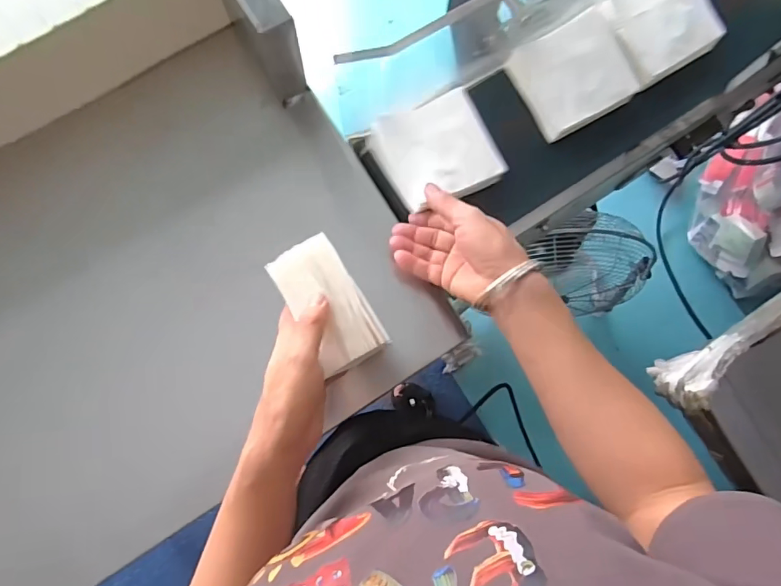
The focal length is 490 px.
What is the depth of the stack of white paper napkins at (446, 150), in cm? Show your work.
Edge pixels: (383, 172), (489, 132)
Real size ~ 11.4 cm
Apparent size = sqrt((489 - 383)**2 + (172 - 132)**2) = 113 px
Depth = focal length * real size / apparent size = 490 * 11.4 / 113 = 49.4 cm
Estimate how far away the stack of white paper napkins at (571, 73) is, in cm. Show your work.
Edge pixels: (523, 100), (621, 46)
Real size ~ 11.8 cm
Apparent size = sqrt((621 - 523)**2 + (100 - 46)**2) = 112 px
Depth = focal length * real size / apparent size = 490 * 11.8 / 112 = 51.6 cm
